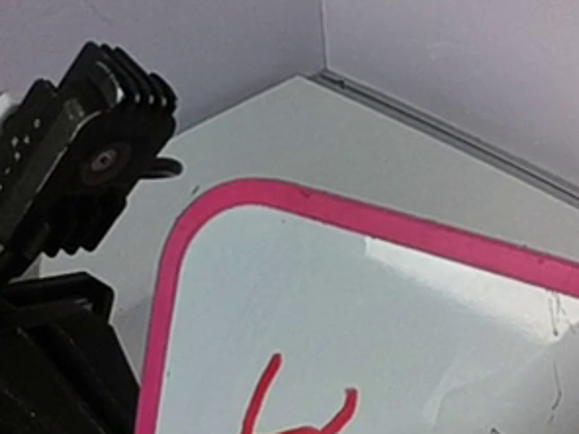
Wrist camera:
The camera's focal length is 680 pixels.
Comparing how far the point at (x=167, y=128) and the point at (x=493, y=145) are from the camera, the farther is the point at (x=493, y=145).
The z-distance from the camera to the point at (x=417, y=296) is 13 cm.
Ranking the point at (x=44, y=106) and the point at (x=572, y=59) by depth, the farther comes out as the point at (x=572, y=59).
The point at (x=44, y=106) and the point at (x=104, y=362) sit about 8 cm from each other.
The estimated depth of the point at (x=104, y=362) from the camera is 19 cm.
